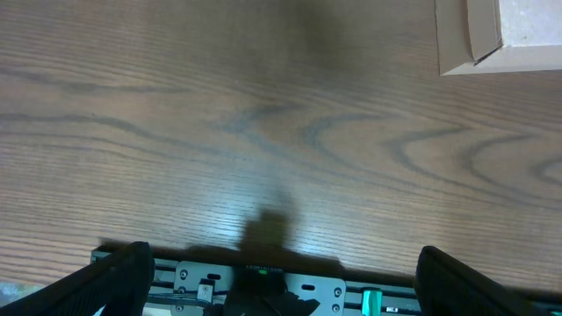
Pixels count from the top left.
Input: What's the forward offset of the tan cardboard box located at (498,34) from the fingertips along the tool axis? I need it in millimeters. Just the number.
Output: 219
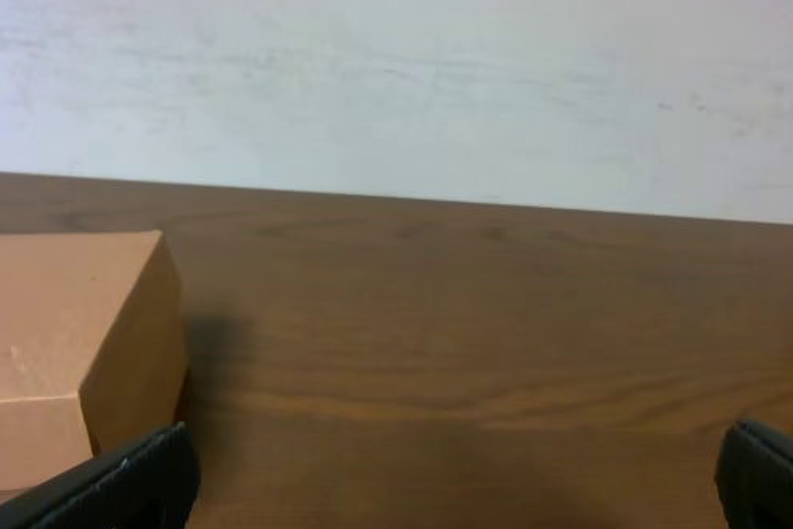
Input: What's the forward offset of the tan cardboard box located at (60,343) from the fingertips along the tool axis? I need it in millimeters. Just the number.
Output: 102
